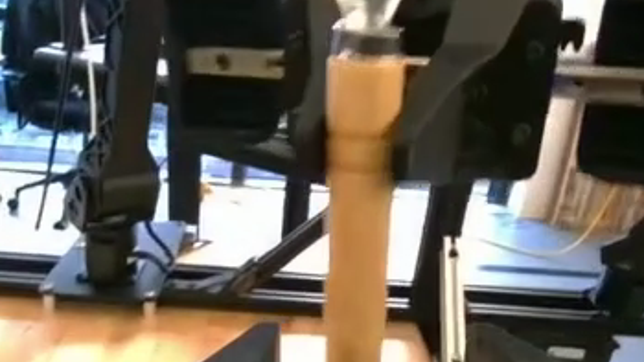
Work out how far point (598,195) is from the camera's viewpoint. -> Estimated at 141.8 in.
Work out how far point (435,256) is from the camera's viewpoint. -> Estimated at 26.0 in.
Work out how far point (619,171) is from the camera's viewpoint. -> Estimated at 7.8 in.
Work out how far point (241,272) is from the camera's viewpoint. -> Estimated at 25.9 in.
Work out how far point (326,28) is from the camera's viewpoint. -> Estimated at 7.8 in.
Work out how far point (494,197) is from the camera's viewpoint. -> Estimated at 148.4 in.
